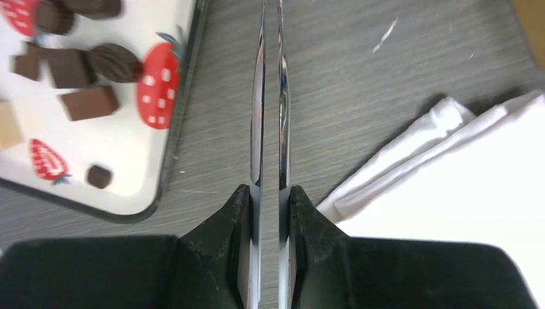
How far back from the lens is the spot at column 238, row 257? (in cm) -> The spot at column 238, row 257 sits about 6.8 cm away.
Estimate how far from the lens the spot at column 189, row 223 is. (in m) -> 0.270 m from the camera.
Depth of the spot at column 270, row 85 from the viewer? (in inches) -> Approximately 8.2 in.
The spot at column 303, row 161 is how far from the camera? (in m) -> About 0.232 m from the camera.
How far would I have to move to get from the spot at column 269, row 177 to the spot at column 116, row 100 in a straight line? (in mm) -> Estimated: 136 mm.
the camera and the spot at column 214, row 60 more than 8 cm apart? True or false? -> True
